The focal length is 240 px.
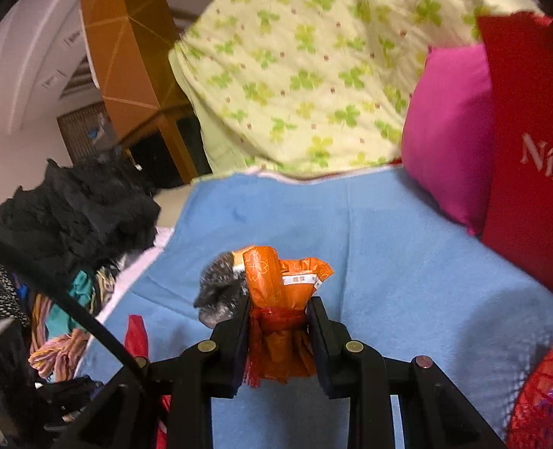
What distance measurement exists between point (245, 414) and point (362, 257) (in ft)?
0.878

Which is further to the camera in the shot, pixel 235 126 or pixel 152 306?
pixel 235 126

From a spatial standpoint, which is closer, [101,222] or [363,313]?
[363,313]

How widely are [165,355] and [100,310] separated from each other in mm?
378

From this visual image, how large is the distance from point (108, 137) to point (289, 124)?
4204mm

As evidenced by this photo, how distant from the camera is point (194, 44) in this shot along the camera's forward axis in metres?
0.842

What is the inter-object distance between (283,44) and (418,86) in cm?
61.0

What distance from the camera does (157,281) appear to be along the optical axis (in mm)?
496

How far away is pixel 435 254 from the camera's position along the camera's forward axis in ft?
0.940

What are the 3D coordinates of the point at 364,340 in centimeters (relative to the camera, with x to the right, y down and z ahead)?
(9.7, 12.7, 22.4)

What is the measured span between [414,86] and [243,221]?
67.7cm

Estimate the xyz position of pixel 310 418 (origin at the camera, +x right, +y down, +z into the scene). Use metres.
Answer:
(0.033, 0.185, 0.166)

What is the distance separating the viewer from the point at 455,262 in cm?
25.8

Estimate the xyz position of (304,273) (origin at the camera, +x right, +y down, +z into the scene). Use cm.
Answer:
(1.4, 2.5, 11.8)

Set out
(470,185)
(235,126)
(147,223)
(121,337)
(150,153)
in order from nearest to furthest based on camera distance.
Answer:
(470,185) → (121,337) → (147,223) → (235,126) → (150,153)

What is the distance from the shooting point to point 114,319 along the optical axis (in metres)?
0.410

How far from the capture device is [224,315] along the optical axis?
0.983 ft

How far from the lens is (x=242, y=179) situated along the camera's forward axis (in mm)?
705

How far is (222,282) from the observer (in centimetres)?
31.5

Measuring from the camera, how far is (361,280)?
30.1 centimetres

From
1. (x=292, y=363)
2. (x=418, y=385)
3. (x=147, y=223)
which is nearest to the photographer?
(x=418, y=385)

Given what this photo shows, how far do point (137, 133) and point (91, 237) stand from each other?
0.620 m

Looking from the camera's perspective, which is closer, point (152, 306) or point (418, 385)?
point (418, 385)
